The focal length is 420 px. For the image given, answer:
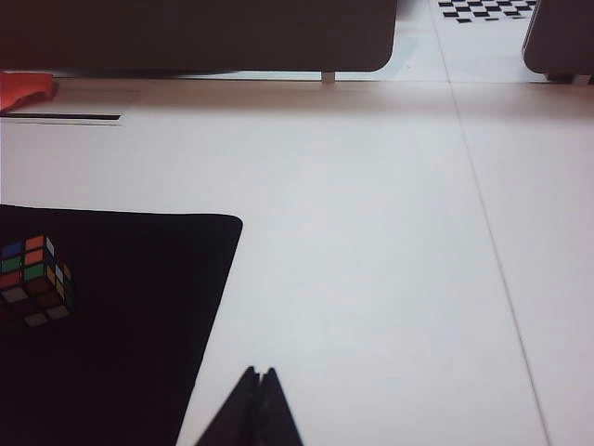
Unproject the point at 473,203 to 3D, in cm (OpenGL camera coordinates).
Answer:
(19.8, 2.1, -48.8)

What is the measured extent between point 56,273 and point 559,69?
0.735 meters

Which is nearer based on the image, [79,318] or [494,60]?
[79,318]

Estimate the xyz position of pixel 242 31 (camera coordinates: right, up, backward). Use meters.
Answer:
(-0.094, 0.299, -0.665)

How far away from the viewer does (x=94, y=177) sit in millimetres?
557

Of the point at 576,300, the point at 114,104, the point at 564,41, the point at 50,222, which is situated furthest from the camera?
the point at 114,104

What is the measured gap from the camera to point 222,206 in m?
0.503

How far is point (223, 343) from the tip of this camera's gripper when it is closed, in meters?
0.290

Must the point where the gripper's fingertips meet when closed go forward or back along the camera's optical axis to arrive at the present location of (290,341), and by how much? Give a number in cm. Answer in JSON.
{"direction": "forward", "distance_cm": 27.3}

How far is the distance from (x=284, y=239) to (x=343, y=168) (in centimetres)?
14.4

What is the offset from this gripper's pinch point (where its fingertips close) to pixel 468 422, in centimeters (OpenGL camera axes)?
(13.1, -11.1, -21.8)

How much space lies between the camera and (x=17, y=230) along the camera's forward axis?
48.7cm

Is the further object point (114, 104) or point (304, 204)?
point (114, 104)

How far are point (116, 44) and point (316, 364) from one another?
0.633 metres

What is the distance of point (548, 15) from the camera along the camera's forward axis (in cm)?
60.2

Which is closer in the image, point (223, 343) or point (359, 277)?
point (223, 343)

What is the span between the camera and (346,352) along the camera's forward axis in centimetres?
35.9

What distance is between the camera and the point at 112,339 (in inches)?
14.77

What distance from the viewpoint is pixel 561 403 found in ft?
1.048

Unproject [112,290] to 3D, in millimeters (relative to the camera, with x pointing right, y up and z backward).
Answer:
(-186, -67, -416)

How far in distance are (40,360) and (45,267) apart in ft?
0.262

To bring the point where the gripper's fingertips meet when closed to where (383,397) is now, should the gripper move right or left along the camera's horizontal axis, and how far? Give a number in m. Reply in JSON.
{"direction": "right", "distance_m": 0.072}

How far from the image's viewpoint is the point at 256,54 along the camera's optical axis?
69.2 cm

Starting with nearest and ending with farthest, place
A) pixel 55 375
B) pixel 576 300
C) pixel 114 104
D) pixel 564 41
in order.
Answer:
1. pixel 55 375
2. pixel 576 300
3. pixel 564 41
4. pixel 114 104

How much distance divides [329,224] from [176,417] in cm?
24.4

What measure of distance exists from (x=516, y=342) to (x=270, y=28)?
1.807 feet

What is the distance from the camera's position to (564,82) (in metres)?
0.686
